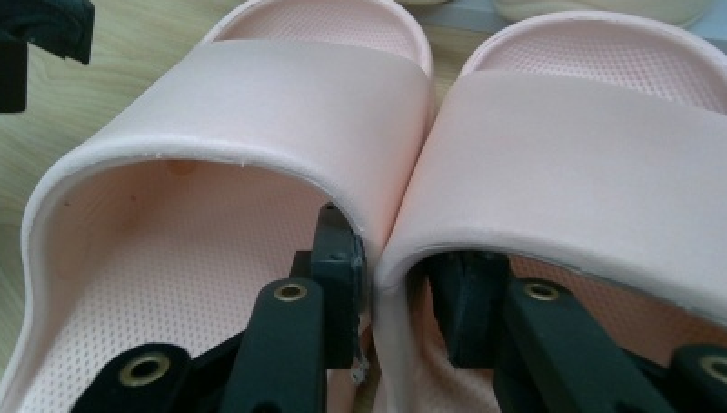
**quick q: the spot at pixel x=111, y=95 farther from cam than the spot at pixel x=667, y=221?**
Yes.

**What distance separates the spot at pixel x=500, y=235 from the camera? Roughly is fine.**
0.06 meters.

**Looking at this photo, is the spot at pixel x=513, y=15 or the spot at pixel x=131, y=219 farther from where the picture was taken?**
The spot at pixel x=513, y=15.

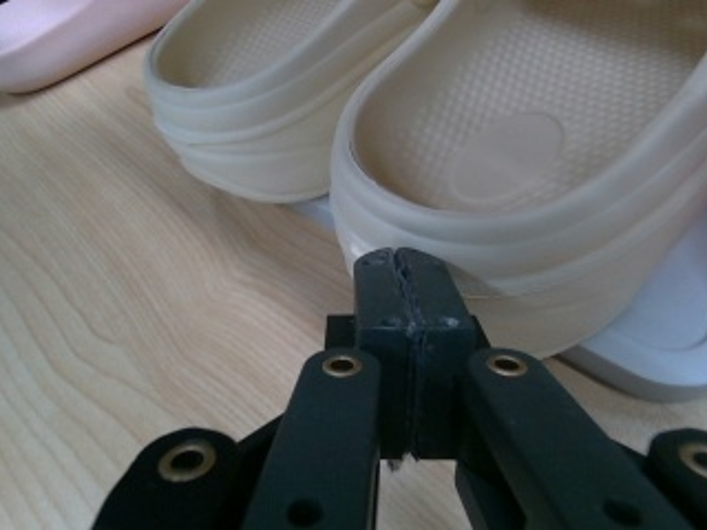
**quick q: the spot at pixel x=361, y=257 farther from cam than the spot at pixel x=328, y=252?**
No.

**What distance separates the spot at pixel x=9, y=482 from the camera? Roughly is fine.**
0.16 meters.

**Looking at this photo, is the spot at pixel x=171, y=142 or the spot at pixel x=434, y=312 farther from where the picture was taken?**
The spot at pixel x=171, y=142.

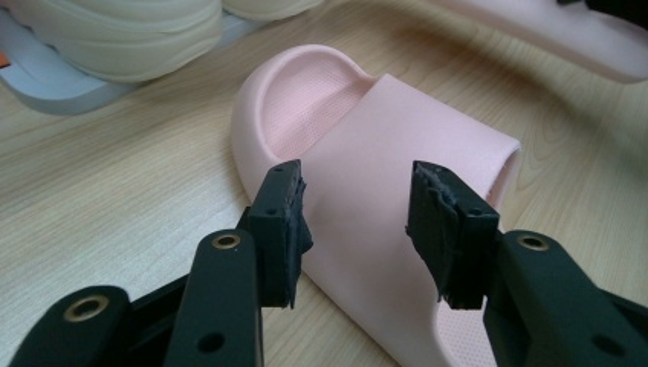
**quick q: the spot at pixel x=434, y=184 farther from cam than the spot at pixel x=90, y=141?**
No.

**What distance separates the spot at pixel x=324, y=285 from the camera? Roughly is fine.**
0.16 meters.

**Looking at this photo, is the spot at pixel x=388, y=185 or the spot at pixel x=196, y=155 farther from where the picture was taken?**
The spot at pixel x=196, y=155.

